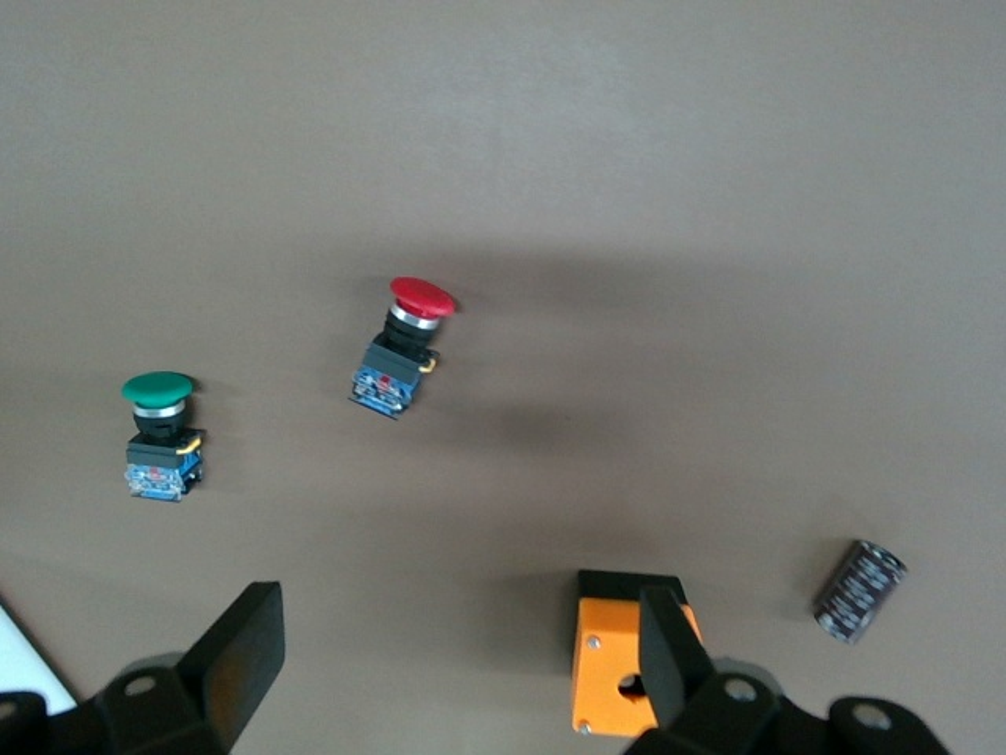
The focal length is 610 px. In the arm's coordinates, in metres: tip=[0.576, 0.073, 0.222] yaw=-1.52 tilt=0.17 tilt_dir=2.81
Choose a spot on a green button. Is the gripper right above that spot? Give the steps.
Green button: pixel (161, 433)
Spot straight below the gripper: (508, 377)
Offset right in the picture ≈ -0.216 m
Offset up in the picture ≈ -0.030 m
Picture right, in the arm's axes = (cos(yaw), sin(yaw)) = (cos(-1.52), sin(-1.52)) = (0.051, -0.999)
Picture up, in the arm's axes = (-sin(yaw), cos(yaw)) = (0.999, 0.051)
Move = offset right · picture right + offset up · picture up = -0.216 · (0.051, -0.999) + (-0.030) · (0.999, 0.051) = (-0.041, 0.214) m
New position = tip + move = (0.576, 0.073) + (-0.041, 0.214) = (0.535, 0.287) m
Distance to move = √((-0.041)² + 0.214²) = 0.218 m
Lined up (within 0.02 m)? 0.218 ≥ 0.02, so no
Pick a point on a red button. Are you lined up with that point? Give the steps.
Red button: pixel (406, 346)
Spot straight below the gripper: (508, 377)
Offset right in the picture ≈ -0.058 m
Offset up in the picture ≈ 0.025 m
Picture right, in the arm's axes = (cos(yaw), sin(yaw)) = (cos(-1.52), sin(-1.52)) = (0.051, -0.999)
Picture up, in the arm's axes = (-sin(yaw), cos(yaw)) = (0.999, 0.051)
Move = offset right · picture right + offset up · picture up = -0.058 · (0.051, -0.999) + 0.025 · (0.999, 0.051) = (0.022, 0.059) m
New position = tip + move = (0.576, 0.073) + (0.022, 0.059) = (0.598, 0.132) m
Distance to move = √(0.022² + 0.059²) = 0.063 m
Lined up (within 0.02 m)? 0.063 ≥ 0.02, so no
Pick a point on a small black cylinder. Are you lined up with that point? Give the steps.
Small black cylinder: pixel (860, 590)
Spot straight below the gripper: (508, 377)
Offset right in the picture ≈ 0.225 m
Offset up in the picture ≈ -0.136 m
Picture right, in the arm's axes = (cos(yaw), sin(yaw)) = (cos(-1.52), sin(-1.52)) = (0.051, -0.999)
Picture up, in the arm's axes = (-sin(yaw), cos(yaw)) = (0.999, 0.051)
Move = offset right · picture right + offset up · picture up = 0.225 · (0.051, -0.999) + (-0.136) · (0.999, 0.051) = (-0.124, -0.232) m
New position = tip + move = (0.576, 0.073) + (-0.124, -0.232) = (0.452, -0.159) m
Distance to move = √((-0.124)² + (-0.232)²) = 0.263 m
Lined up (within 0.02 m)? 0.263 ≥ 0.02, so no
